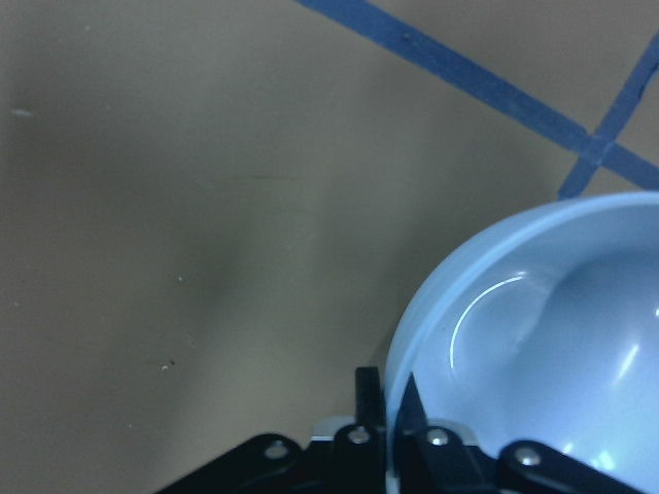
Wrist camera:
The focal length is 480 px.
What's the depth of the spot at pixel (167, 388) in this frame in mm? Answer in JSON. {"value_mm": 201}
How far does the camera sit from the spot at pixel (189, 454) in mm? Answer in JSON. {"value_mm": 214}
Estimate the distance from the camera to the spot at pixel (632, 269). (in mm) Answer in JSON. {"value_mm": 175}
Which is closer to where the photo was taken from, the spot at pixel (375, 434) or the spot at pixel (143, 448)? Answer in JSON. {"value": "spot at pixel (375, 434)"}
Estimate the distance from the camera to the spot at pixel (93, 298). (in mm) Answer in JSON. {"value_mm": 184}
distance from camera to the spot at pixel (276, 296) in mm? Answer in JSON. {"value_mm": 193}
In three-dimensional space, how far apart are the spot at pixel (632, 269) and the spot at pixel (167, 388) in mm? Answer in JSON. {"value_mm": 189}
